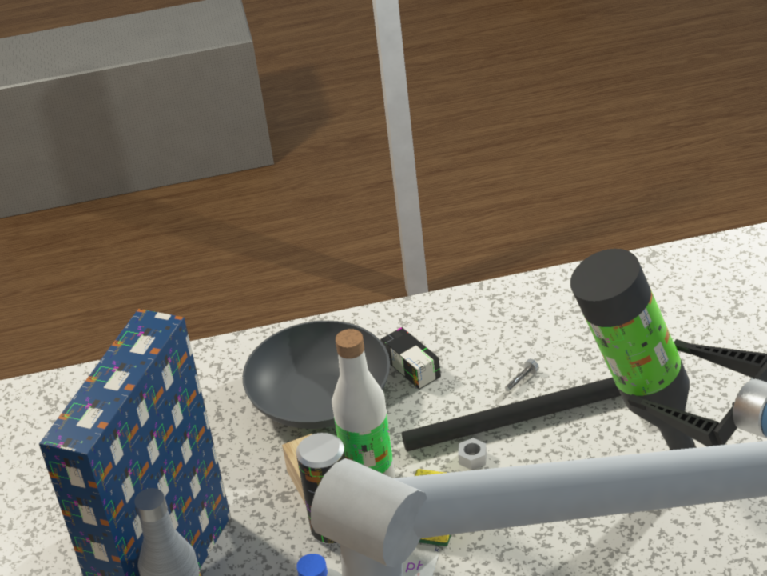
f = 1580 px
<question>Which is nearest the camera out of the hammer seen at x=510, y=414 and the box seen at x=137, y=449? Answer in JSON.</question>
<answer>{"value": "box"}</answer>
<question>How far would I have to move to get from the box seen at x=137, y=449 to the bowl seen at x=305, y=372 in a straight line, in meters? Answer in JSON.</question>
<answer>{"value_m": 0.45}</answer>
<question>Give me the depth of point x=332, y=356. Report lengths in meters. Answer in JSON.</question>
<answer>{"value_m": 2.04}</answer>
